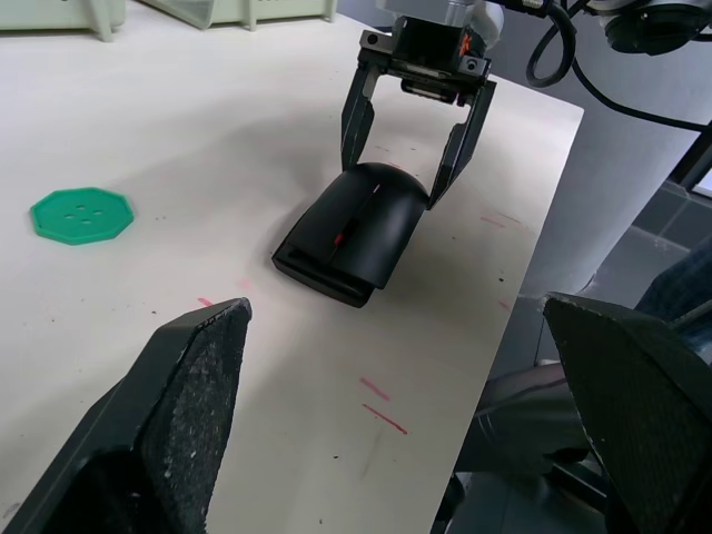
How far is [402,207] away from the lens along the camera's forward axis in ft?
0.83

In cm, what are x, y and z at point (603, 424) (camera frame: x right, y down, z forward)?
(4.5, 2.8, 8.1)

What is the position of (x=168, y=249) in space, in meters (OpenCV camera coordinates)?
(-0.098, -0.011, 0.223)

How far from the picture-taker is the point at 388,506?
0.15 m

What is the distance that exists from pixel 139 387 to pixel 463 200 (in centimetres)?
31.9

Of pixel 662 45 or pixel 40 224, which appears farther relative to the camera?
pixel 662 45

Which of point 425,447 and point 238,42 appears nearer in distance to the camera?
point 425,447

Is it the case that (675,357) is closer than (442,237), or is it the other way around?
(675,357)

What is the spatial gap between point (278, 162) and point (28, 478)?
0.24m

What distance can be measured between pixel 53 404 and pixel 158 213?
0.12m

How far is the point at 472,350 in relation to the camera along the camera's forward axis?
223 mm

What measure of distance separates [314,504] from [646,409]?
115 mm

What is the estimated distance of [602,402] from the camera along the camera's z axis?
8.1 cm

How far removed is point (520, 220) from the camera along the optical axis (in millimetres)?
349

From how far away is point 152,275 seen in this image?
0.21 meters

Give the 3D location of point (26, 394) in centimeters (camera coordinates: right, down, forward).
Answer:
(-11.6, 4.2, 15.0)

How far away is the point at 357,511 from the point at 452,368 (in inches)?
3.30

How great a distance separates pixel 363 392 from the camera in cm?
18.8

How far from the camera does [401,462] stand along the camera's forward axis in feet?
0.55

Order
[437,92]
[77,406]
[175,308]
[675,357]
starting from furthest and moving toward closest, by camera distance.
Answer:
[437,92] > [175,308] > [77,406] > [675,357]

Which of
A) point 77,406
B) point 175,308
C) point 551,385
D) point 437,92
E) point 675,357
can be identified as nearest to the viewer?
point 675,357

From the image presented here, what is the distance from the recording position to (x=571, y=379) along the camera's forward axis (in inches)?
3.69
